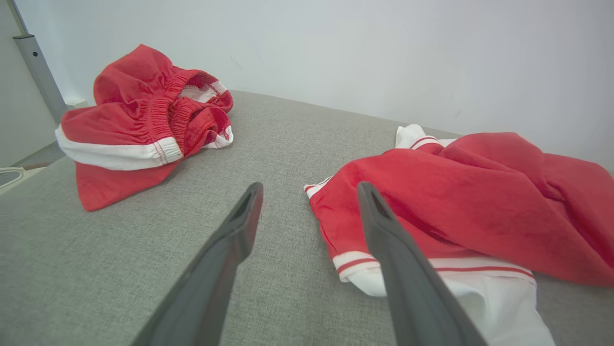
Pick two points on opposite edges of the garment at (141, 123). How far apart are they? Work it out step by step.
Real size ≈ 11.6 cm
Edge pixels: (109, 65), (169, 173)
Apparent size = √((169 - 109)² + (173 - 65)²) = 124 px
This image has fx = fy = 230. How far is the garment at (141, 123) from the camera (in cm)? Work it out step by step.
Distance from the camera = focal length · real size / apparent size = 230 · 11.6 / 124 = 21.5 cm
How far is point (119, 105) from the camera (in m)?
0.208
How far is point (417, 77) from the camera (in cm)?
53.4
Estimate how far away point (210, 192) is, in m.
0.221
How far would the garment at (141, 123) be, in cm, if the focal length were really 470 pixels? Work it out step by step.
Distance from the camera = focal length · real size / apparent size = 470 · 11.6 / 124 = 44.0 cm
